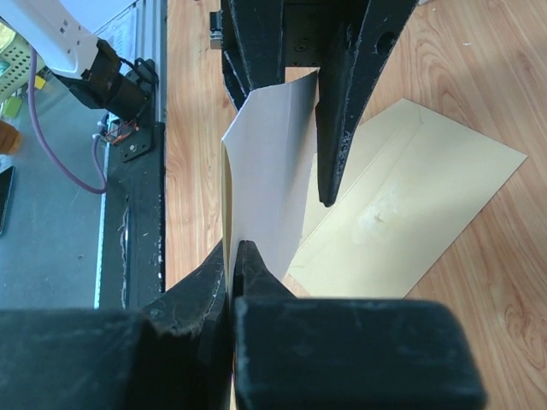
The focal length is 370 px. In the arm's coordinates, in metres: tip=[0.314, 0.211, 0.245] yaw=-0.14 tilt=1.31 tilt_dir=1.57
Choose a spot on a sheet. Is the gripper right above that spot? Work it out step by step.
Sheet: at (428, 170)
Spot straight below the gripper: (367, 307)
Offset right in the image ≈ 0.074 m
Offset up in the image ≈ 0.122 m
Image right, in the arm's axes = (cos(yaw), sin(yaw)) = (cos(-0.14), sin(-0.14)) = (0.990, -0.140)
Image up, in the arm's axes = (-sin(yaw), cos(yaw)) = (0.140, 0.990)
Move = offset right * image right + offset up * image up = 0.074 * (0.990, -0.140) + 0.122 * (0.140, 0.990) = (0.090, 0.110) m
Target = tip + move = (0.314, 0.211) + (0.090, 0.110) = (0.404, 0.321) m
Length of the move = sqrt(0.090^2 + 0.110^2) = 0.142 m
Lined up (within 0.02 m)? 0.142 >= 0.02, so no
